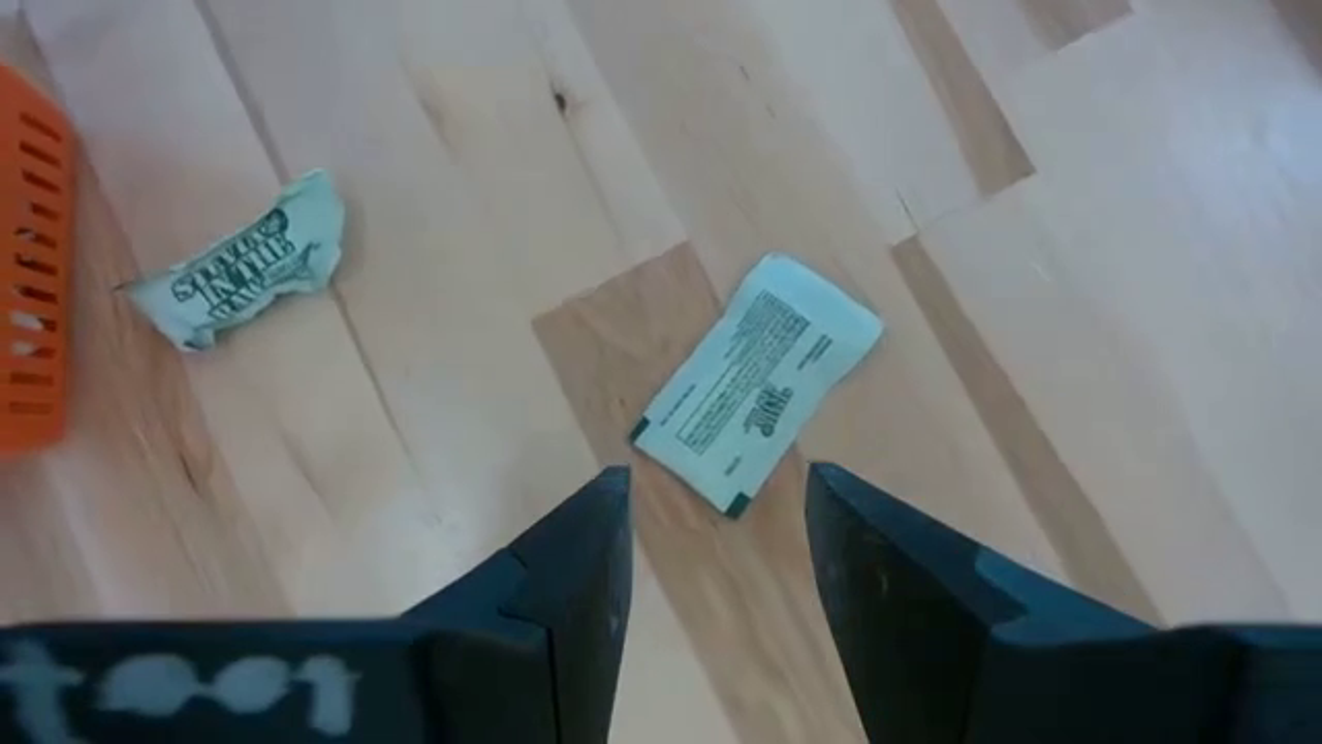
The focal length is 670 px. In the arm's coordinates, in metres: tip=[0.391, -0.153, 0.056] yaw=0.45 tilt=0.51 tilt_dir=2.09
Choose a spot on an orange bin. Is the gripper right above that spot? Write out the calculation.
Orange bin: at (44, 280)
Going straight down, the gripper lands at: (717, 491)
Gap right in the image ≈ -0.168 m
Gap up in the image ≈ 0.052 m
Image right, in the arm's axes = (cos(yaw), sin(yaw)) = (cos(0.45), sin(0.45)) = (0.900, 0.435)
Image up, in the arm's axes = (-sin(yaw), cos(yaw)) = (-0.435, 0.900)
Move = gap right × image right + gap up × image up = -0.168 × (0.900, 0.435) + 0.052 × (-0.435, 0.900) = (-0.174, -0.026) m
New position = tip + move = (0.391, -0.153) + (-0.174, -0.026) = (0.217, -0.179) m
Distance to move = √((-0.174)² + (-0.026)²) = 0.176 m
Lined up (within 0.02 m)? 0.176 ≥ 0.02, so no
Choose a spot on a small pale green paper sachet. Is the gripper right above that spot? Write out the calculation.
Small pale green paper sachet: at (277, 259)
Going straight down, the gripper lands at: (717, 491)
Gap right in the image ≈ -0.111 m
Gap up in the image ≈ 0.058 m
Image right, in the arm's axes = (cos(yaw), sin(yaw)) = (cos(0.45), sin(0.45)) = (0.900, 0.435)
Image up, in the arm's axes = (-sin(yaw), cos(yaw)) = (-0.435, 0.900)
Move = gap right × image right + gap up × image up = -0.111 × (0.900, 0.435) + 0.058 × (-0.435, 0.900) = (-0.125, 0.004) m
New position = tip + move = (0.391, -0.153) + (-0.125, 0.004) = (0.266, -0.149) m
Distance to move = √((-0.125)² + 0.004²) = 0.125 m
Lined up (within 0.02 m)? 0.125 ≥ 0.02, so no
